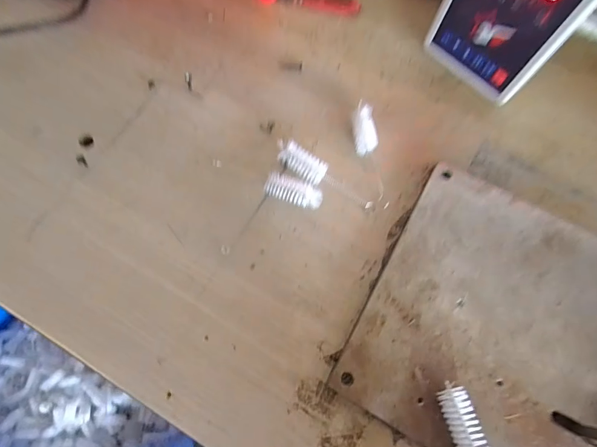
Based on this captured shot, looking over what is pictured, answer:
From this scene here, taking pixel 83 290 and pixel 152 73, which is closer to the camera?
pixel 83 290

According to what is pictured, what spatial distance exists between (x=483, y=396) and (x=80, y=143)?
41.2 cm

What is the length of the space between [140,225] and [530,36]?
1.226ft

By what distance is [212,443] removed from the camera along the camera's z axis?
268mm

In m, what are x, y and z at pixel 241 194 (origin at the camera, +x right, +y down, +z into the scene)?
(-0.053, -0.027, 0.334)

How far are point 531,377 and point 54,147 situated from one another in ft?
1.509

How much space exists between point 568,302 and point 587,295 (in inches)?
0.71

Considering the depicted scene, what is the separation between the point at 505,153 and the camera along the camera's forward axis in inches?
14.30

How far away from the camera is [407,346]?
286 millimetres

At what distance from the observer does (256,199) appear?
0.333 meters

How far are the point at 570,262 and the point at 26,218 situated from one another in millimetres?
474

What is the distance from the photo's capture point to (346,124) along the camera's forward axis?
36.3 centimetres

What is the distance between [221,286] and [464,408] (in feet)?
0.669

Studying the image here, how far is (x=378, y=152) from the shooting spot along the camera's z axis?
354 mm

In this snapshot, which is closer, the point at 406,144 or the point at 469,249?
the point at 469,249

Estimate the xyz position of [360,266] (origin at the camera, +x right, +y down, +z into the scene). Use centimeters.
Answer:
(5.4, 3.7, 31.7)

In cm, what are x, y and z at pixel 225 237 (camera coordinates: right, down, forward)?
(-6.4, 1.2, 31.8)

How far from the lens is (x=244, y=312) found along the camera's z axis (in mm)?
298

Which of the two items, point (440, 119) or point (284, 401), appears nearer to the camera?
point (284, 401)

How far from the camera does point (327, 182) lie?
34.1 cm

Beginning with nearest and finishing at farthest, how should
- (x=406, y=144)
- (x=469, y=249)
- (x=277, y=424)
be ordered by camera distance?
(x=277, y=424)
(x=469, y=249)
(x=406, y=144)

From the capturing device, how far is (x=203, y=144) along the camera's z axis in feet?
1.149

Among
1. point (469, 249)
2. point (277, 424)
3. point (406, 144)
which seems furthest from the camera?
point (406, 144)
